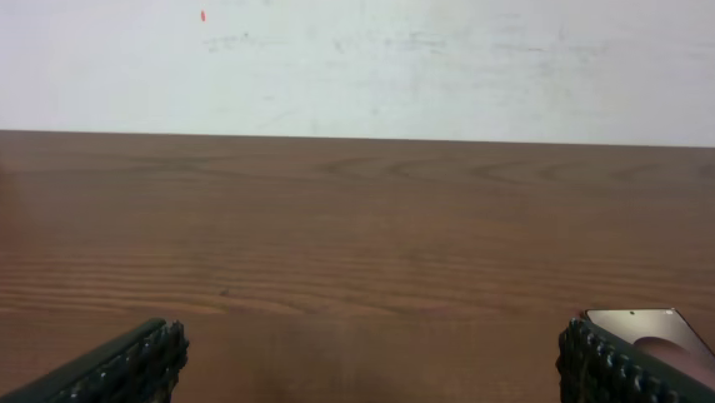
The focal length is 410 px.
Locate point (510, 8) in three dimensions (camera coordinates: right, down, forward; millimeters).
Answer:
(202, -255, 524)

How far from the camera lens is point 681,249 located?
0.400 meters

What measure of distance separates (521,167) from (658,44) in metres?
0.258

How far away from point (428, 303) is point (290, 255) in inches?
5.24

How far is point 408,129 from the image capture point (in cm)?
60.8

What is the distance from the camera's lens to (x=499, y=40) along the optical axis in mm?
545

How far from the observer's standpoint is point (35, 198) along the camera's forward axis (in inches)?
17.87

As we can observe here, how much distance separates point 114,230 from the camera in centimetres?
40.7

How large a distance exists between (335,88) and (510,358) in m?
0.424

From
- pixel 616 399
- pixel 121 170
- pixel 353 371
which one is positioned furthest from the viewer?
pixel 121 170

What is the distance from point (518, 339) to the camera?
30.1 centimetres

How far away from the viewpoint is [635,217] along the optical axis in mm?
448

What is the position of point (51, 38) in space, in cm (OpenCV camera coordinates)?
(-40.6, -21.7, 54.8)

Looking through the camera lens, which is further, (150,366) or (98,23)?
(98,23)

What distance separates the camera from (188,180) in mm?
497

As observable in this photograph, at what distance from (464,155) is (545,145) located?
143 millimetres

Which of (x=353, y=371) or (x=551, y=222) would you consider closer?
(x=353, y=371)

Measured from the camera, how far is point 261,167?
1.739ft

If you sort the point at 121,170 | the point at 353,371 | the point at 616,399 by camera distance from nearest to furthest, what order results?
the point at 616,399 < the point at 353,371 < the point at 121,170

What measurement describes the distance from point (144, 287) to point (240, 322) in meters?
0.095

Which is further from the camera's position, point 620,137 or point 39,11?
point 620,137

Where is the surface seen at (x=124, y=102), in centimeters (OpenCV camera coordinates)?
(-33.4, -14.2, 59.0)

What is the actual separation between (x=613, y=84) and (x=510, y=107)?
150 millimetres
